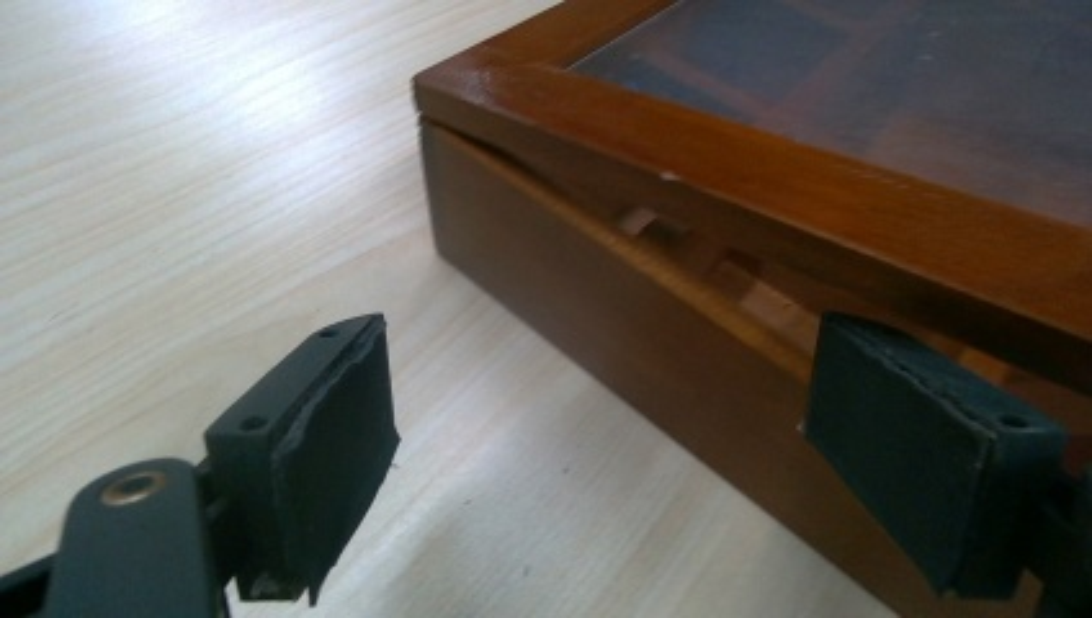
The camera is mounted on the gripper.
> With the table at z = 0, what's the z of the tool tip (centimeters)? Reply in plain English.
The tool tip's height over the table is 4.4 cm.
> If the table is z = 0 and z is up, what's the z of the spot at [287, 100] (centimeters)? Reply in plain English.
Relative to the table, the height of the spot at [287, 100] is 0.0 cm.
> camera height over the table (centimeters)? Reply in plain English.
The lens's height over the table is 14.1 cm.
